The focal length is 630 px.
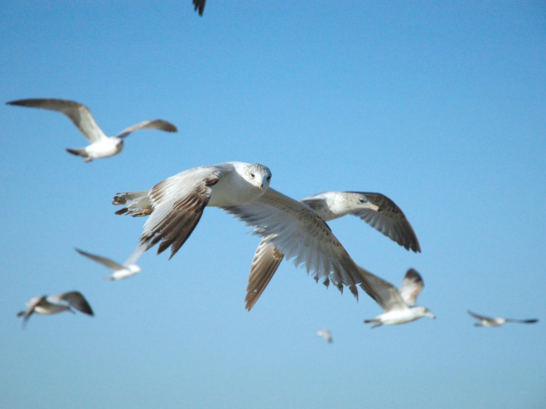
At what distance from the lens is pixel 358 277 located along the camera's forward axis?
7522 millimetres

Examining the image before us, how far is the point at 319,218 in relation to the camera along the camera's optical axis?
25.6 ft

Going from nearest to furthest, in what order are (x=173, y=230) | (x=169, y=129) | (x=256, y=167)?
1. (x=173, y=230)
2. (x=256, y=167)
3. (x=169, y=129)

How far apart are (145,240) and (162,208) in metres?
0.46

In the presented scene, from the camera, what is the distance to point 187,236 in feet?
16.6

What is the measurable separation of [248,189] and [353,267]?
5.84ft

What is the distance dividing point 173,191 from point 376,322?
956 centimetres

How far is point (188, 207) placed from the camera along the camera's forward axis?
533 cm

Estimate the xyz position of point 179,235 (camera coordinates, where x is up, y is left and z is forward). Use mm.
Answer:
(-245, 750, 5063)

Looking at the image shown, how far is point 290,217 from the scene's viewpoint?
7866 millimetres

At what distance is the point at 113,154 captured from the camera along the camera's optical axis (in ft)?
46.6

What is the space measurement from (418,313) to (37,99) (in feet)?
31.8

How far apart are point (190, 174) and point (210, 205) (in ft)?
3.86

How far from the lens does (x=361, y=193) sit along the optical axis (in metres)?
11.4

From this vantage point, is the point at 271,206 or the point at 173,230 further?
the point at 271,206

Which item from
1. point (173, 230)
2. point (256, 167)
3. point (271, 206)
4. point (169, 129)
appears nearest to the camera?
point (173, 230)

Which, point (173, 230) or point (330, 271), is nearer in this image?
point (173, 230)

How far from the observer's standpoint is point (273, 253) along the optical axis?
8438 millimetres

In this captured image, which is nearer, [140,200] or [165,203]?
[165,203]

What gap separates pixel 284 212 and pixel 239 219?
0.57 m

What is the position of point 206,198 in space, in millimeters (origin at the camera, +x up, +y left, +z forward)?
(55, 574, 5467)

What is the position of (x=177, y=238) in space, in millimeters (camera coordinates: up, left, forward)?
(-271, 758, 5036)

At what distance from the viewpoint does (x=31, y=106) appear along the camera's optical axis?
13497 millimetres
